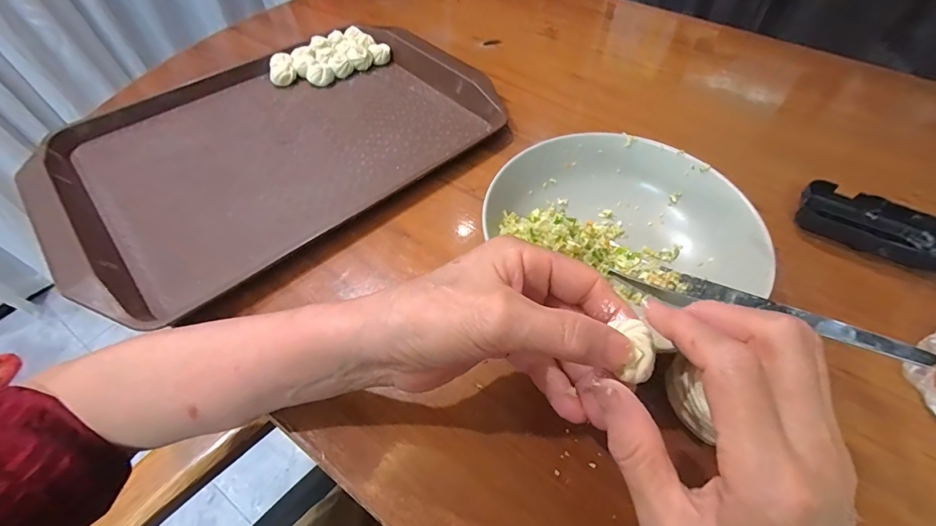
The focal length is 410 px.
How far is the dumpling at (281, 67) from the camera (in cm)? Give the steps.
Edges: (282, 52), (282, 87)
Actual size ≈ 4.2 cm
Size in pixels = 87 − 52 = 35 px
Depth = focal length × actual size ÷ size in pixels = 410 × 4.2 ÷ 35 = 49.2 cm
